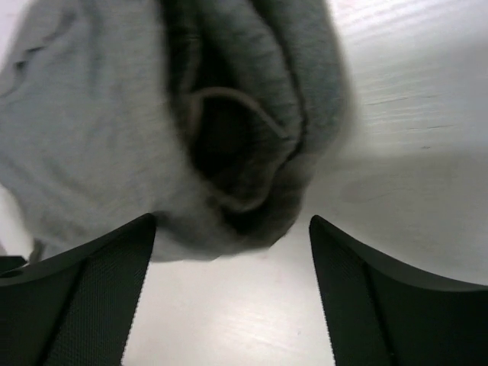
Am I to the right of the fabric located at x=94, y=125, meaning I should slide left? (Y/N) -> Y
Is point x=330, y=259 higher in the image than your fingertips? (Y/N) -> N
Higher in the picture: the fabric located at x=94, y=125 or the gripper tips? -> the fabric located at x=94, y=125
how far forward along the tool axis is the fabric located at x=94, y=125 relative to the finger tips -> approx. 11.2 cm
